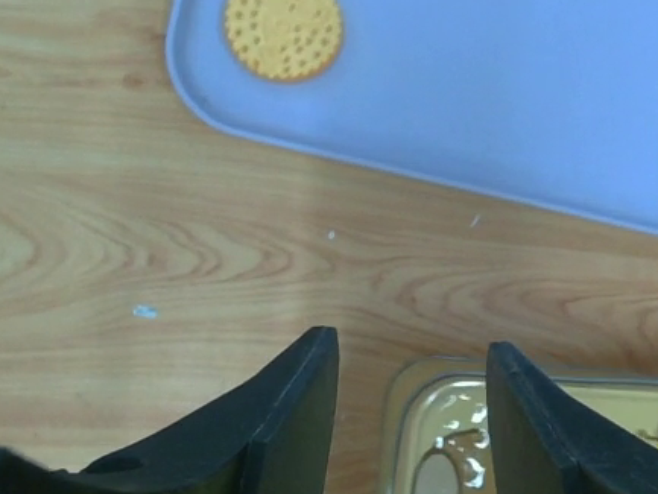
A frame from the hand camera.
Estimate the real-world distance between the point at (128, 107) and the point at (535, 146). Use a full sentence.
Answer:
A straight line from the point at (128, 107) to the point at (535, 146) would be 0.176 m long.
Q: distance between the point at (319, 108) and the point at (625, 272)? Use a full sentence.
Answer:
From the point at (319, 108) to the point at (625, 272) it is 0.159 m.
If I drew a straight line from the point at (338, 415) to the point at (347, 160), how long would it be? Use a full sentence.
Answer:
As the crow flies, the point at (338, 415) to the point at (347, 160) is 0.109 m.
